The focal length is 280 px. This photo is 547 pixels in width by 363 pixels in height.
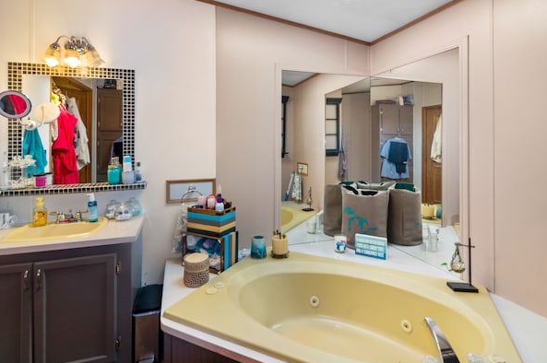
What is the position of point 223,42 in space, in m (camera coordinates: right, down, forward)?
(-0.38, -1.06, 2.13)

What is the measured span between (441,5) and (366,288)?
1919 mm

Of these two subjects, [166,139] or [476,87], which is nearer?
[476,87]

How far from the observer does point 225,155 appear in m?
2.18

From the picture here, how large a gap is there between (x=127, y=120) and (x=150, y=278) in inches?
44.2

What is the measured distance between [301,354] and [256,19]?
2252 mm

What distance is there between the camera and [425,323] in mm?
1076

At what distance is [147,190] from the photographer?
1.97m

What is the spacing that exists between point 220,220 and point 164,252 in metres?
0.59

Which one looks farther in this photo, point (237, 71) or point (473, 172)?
point (237, 71)

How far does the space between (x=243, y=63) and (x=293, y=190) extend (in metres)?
1.10

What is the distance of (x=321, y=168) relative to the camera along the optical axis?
96.5 inches

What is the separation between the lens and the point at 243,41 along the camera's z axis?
2.18m

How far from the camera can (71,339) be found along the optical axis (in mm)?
1432

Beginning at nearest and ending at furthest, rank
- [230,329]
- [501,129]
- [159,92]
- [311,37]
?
[230,329] → [501,129] → [159,92] → [311,37]

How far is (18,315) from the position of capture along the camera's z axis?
135 cm

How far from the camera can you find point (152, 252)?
2.00 m

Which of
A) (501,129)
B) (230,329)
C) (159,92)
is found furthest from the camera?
(159,92)

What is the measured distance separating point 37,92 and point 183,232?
128 cm

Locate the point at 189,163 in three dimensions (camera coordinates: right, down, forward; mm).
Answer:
(-619, -133, 2055)

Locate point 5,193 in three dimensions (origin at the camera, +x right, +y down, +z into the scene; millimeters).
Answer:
(-1609, 74, 1649)

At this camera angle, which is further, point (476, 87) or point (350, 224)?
point (350, 224)

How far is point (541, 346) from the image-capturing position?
3.90 ft
